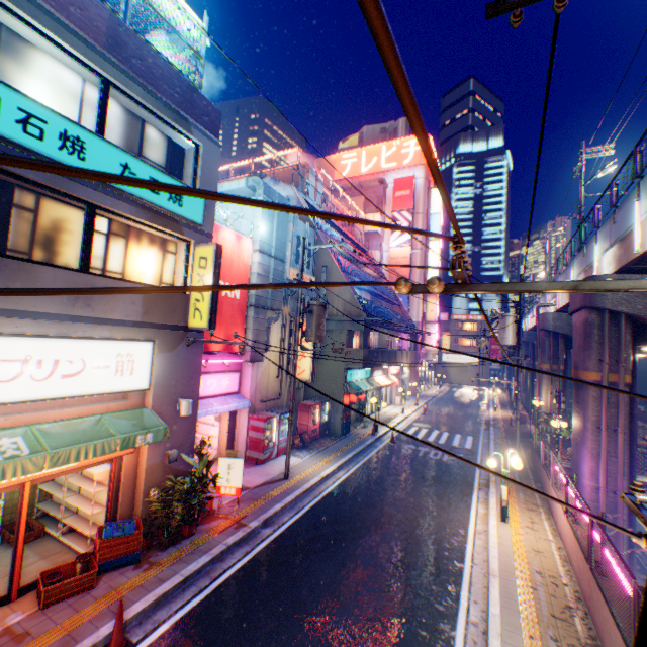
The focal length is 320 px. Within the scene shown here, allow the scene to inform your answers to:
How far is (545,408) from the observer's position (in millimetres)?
26188

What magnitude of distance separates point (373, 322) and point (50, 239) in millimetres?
19094

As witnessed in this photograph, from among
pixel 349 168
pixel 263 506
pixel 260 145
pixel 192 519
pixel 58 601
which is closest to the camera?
pixel 58 601

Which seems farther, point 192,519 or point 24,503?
point 192,519

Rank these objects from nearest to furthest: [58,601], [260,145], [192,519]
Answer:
[58,601] → [192,519] → [260,145]

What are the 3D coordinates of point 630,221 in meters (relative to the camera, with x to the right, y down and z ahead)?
(11.20, -3.71, 11.81)

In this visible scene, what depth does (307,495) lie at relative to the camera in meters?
12.2

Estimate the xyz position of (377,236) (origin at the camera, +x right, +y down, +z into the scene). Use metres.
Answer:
(7.14, -11.54, 42.69)

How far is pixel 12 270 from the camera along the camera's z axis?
6.05 metres

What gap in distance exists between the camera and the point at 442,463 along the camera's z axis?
16719 mm

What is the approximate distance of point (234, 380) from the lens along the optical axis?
47.9 ft

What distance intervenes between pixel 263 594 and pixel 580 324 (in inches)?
649

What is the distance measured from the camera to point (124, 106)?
839 centimetres

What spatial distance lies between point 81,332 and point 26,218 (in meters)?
2.53

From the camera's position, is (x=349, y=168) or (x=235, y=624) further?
(x=349, y=168)

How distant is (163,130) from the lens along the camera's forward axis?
9352mm

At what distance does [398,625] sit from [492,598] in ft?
7.80

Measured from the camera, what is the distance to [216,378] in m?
13.7

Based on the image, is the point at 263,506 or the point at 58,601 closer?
the point at 58,601

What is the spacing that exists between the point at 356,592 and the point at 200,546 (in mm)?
4159

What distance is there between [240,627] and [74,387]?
607 cm

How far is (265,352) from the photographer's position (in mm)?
15852

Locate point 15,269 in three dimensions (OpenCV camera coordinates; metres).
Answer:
(-5.80, -1.02, 6.09)
